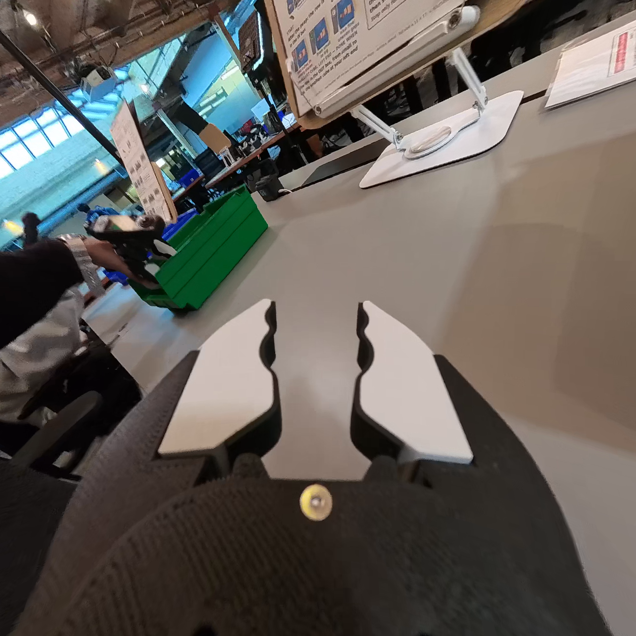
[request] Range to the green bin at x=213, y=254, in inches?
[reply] 20.9 in
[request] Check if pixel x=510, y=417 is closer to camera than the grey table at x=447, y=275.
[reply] yes
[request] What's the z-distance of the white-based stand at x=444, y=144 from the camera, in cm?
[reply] 40.8 cm
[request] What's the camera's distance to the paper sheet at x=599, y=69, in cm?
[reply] 32.6 cm
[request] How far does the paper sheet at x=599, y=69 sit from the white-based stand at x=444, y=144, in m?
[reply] 0.176 m
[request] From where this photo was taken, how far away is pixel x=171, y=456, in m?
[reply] 0.062 m
